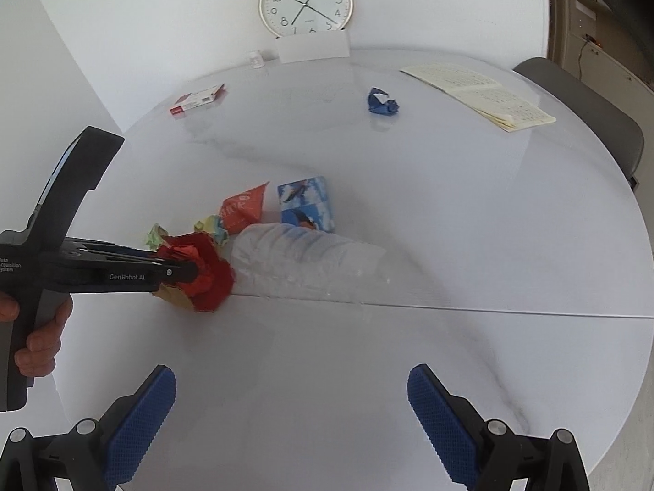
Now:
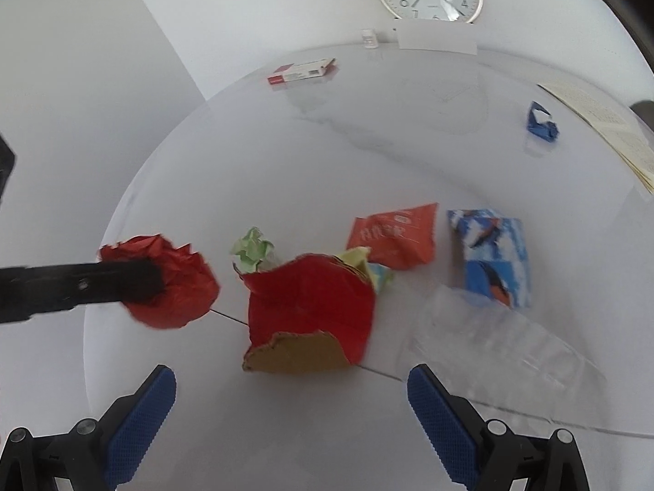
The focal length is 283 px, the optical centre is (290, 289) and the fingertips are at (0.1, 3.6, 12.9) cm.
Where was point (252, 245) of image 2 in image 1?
[155, 236]
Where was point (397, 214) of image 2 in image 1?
[241, 195]
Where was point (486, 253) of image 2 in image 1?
[295, 203]
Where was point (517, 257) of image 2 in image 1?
[319, 200]
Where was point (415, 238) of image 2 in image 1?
[251, 207]
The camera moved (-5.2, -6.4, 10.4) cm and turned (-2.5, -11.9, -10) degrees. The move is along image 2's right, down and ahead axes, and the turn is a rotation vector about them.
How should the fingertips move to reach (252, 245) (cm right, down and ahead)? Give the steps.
Same point in image 1: (155, 236)
Lens distortion: too large to triangulate
Depth by eye ≈ 23.0 cm
Right of the camera = (x - centre x) × depth / focal length = (252 - 290) × 23.0 / 283 = -3.1 cm
Down from the camera = (y - centre y) × depth / focal length = (245 - 289) × 23.0 / 283 = -3.6 cm
Offset = (right, down, depth) - fingertips = (-3.1, -3.6, 23.0) - (0.1, 3.6, 12.9) = (-3.2, -7.2, 10.1) cm
Between the fingers? no
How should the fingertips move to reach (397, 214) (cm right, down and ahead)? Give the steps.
Same point in image 1: (241, 195)
Lens distortion: too large to triangulate
Depth by eye ≈ 19.4 cm
Right of the camera ≈ 7.9 cm
Down from the camera ≈ -5.6 cm
Offset = (right, down, depth) - fingertips = (7.9, -5.6, 19.4) - (0.1, 3.6, 12.9) = (7.8, -9.2, 6.5) cm
Between the fingers? no
